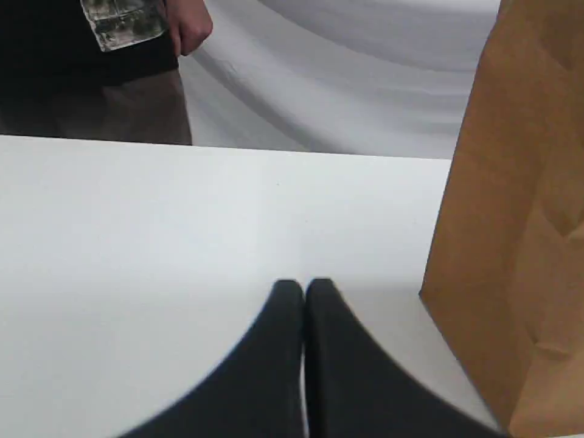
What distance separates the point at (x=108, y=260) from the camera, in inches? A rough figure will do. Approx. 18 inches
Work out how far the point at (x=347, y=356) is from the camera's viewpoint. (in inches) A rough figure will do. Approx. 3 inches
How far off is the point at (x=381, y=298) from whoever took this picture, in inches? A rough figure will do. Approx. 17 inches
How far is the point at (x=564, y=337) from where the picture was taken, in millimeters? Approx. 294 millimeters
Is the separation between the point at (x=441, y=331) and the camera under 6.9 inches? No
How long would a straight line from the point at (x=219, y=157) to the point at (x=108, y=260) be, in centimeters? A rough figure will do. Approx. 23 centimeters
